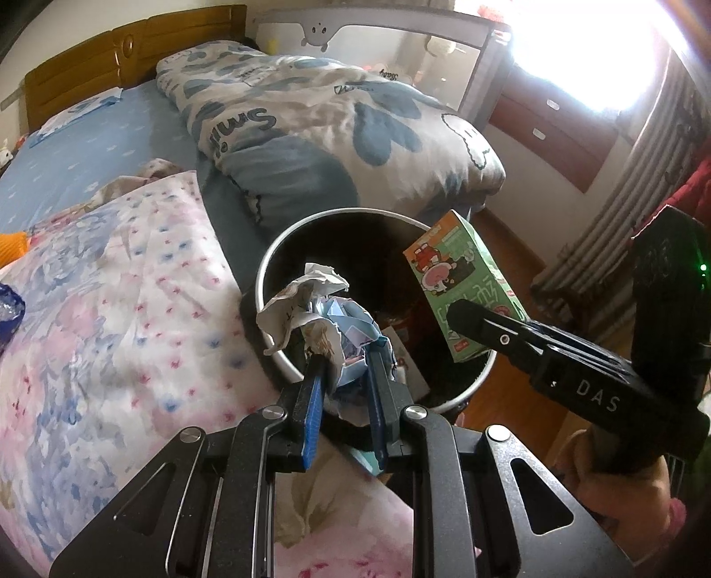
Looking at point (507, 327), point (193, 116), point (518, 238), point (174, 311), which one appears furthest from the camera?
point (518, 238)

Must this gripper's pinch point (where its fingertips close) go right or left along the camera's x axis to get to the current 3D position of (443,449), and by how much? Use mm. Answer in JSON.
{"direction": "right", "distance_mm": 27}

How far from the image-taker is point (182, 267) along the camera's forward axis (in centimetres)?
21.1

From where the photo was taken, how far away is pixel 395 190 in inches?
13.71

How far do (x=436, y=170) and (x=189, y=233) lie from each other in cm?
35.0

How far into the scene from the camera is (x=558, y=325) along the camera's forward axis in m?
1.07

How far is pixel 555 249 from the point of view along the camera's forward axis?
1.12m

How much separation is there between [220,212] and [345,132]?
0.695 ft

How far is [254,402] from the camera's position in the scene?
0.16 metres

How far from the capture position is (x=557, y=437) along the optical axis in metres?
0.77

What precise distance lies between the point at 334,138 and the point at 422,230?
187mm

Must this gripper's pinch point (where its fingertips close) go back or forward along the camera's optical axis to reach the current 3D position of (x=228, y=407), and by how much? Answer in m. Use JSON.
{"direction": "forward", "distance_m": 0.021}

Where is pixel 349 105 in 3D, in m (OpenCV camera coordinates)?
(0.013, -0.309, 0.380)

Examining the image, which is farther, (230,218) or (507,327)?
(230,218)

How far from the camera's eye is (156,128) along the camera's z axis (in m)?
0.60

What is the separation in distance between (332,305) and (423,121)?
441 millimetres

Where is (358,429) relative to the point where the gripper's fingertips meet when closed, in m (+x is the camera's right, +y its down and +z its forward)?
(0.011, 0.052, 0.028)

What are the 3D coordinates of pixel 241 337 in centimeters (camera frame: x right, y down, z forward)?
(-7.1, 3.2, 18.4)

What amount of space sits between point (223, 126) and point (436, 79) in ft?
2.26

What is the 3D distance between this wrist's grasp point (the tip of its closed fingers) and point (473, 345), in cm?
7.5

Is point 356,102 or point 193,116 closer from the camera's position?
point 356,102

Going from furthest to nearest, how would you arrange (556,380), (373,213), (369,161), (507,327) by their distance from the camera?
(369,161) > (373,213) > (507,327) > (556,380)

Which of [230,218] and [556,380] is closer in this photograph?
[556,380]

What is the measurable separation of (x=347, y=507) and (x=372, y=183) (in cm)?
34.1

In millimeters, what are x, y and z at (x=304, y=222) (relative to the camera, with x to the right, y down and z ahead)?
(-34, -62, 238)

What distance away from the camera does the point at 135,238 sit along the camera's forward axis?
0.730 feet

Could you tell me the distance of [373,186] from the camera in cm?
33.7
